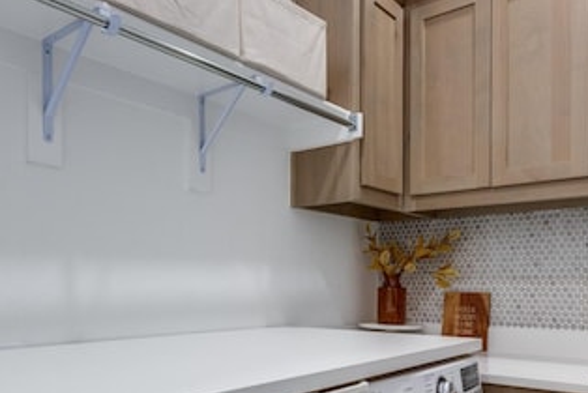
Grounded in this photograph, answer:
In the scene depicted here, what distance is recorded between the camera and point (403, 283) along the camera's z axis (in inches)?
101

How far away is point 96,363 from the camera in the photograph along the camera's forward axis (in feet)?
3.45

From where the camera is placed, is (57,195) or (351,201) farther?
(351,201)

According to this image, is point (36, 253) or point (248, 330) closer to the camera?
point (36, 253)

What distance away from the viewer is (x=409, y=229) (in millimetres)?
2595

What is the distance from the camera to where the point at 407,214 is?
7.93 feet

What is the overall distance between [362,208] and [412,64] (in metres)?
0.61

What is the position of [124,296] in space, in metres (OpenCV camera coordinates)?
(-0.46, 0.28, 1.52)

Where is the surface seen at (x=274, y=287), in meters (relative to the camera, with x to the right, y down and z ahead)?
(-0.07, 0.34, 2.01)

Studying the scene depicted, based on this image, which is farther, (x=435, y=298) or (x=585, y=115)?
(x=435, y=298)

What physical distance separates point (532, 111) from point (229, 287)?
121 cm

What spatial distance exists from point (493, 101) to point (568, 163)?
0.37m

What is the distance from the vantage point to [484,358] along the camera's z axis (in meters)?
1.98

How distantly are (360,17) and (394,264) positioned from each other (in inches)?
40.8

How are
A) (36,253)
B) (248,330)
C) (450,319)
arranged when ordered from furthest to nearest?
(450,319) > (248,330) > (36,253)

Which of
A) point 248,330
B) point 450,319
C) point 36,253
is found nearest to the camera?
point 36,253

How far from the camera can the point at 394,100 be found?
226 cm

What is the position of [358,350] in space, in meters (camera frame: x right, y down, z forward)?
(0.16, 0.38, 1.31)

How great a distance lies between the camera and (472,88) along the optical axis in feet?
7.07

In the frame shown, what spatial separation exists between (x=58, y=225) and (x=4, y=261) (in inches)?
6.3

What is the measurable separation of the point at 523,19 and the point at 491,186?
1.93 ft

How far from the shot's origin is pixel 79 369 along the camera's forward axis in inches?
38.6

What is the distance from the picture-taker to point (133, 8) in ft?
4.26
